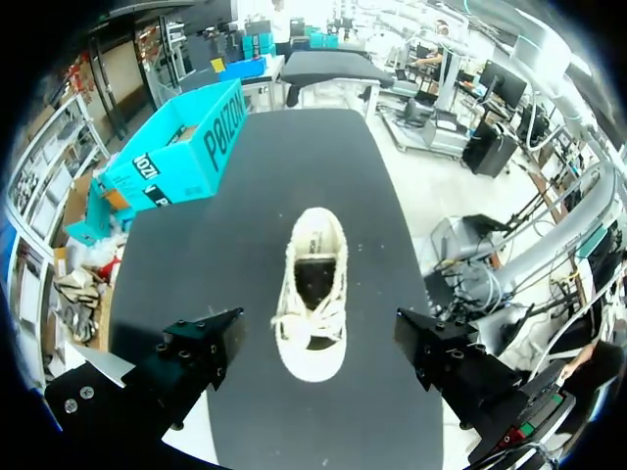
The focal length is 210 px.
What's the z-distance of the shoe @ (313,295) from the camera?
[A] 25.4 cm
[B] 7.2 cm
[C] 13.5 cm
[A]
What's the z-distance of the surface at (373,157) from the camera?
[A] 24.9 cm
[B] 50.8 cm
[B]
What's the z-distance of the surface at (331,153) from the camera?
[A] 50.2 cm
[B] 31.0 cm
[A]
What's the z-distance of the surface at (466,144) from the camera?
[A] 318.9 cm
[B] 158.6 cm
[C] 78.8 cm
[B]
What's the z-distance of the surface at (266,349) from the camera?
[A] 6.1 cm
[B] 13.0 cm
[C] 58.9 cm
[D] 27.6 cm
[D]
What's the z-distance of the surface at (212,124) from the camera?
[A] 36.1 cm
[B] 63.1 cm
[A]
